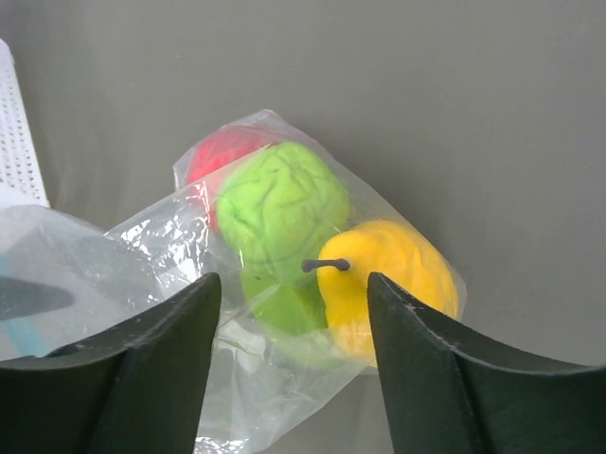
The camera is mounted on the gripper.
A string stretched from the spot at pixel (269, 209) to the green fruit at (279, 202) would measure 6 millimeters.
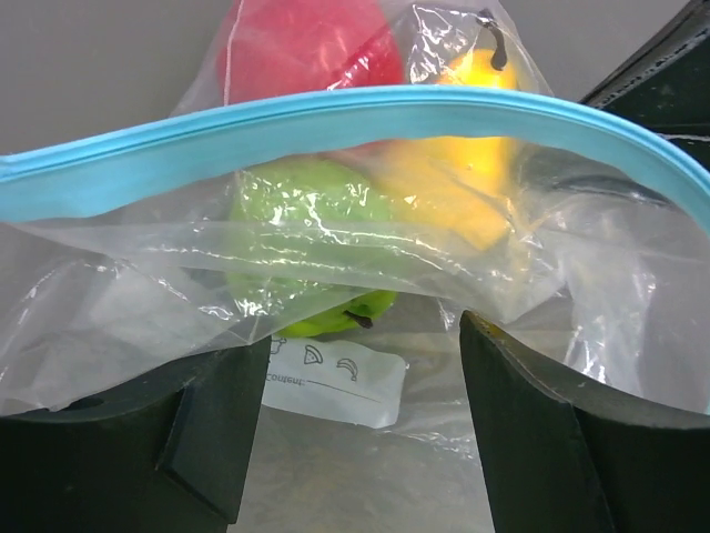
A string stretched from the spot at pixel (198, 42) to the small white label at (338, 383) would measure 179 millimeters.
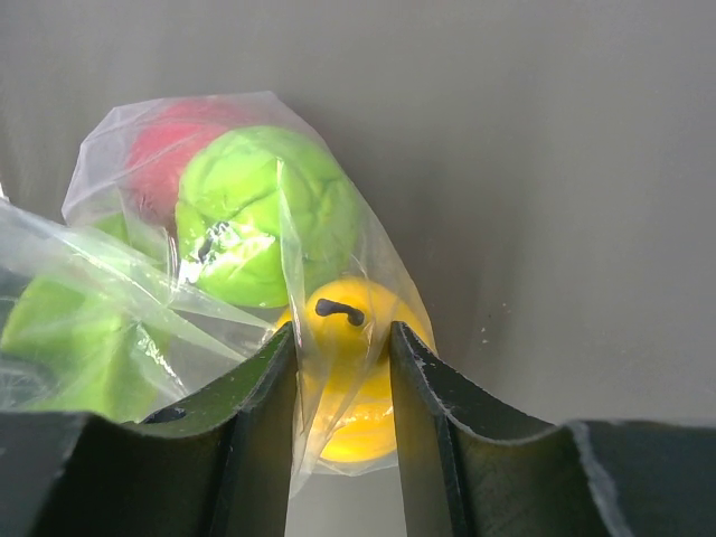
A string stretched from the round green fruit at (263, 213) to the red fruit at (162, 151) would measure 85 millimeters.
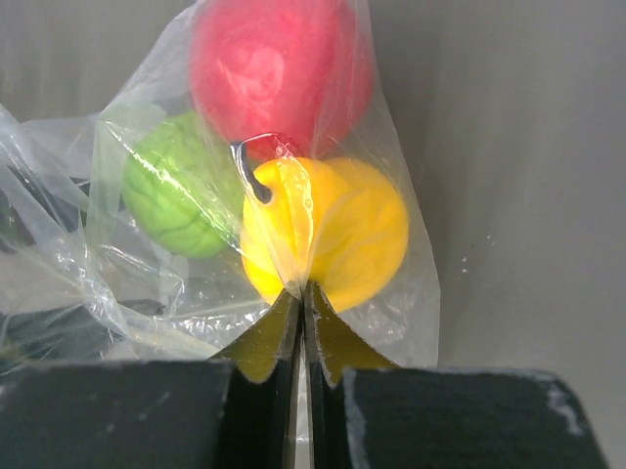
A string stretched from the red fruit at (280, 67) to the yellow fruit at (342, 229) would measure 73 millimeters.
